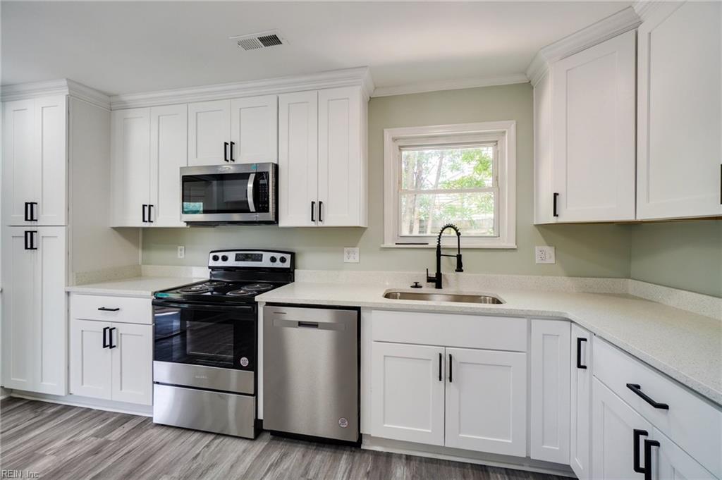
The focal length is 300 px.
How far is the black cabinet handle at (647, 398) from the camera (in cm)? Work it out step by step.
Opposite edges: (627, 383), (666, 410)
Actual size ≈ 15.9 cm
Size in the image = √((666 − 627)² + (410 − 383)²) = 47 px
Distance = focal length × actual size / size in the image = 300 × 15.9 / 47 = 101.5 cm
